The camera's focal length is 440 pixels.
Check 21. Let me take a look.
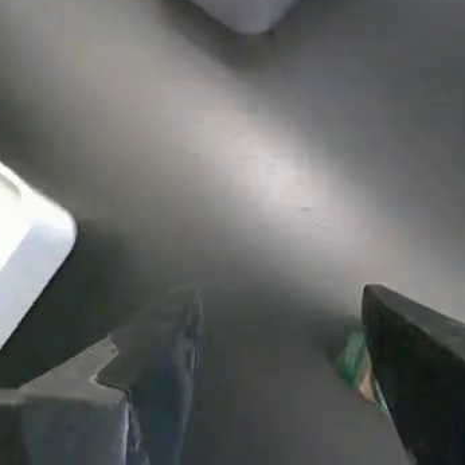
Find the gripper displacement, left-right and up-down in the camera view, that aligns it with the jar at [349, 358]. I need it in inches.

Right by 2.4 inches; down by 5.2 inches

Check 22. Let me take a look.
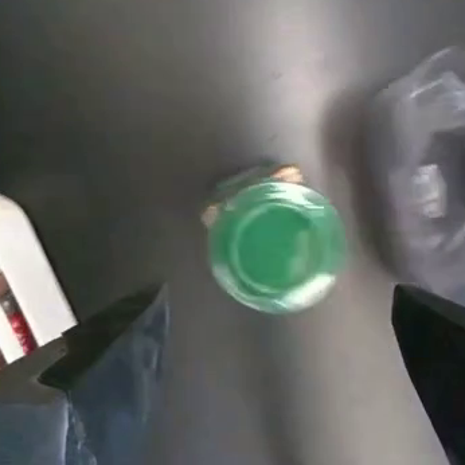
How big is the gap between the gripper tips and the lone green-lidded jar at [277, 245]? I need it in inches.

~1.0 inches

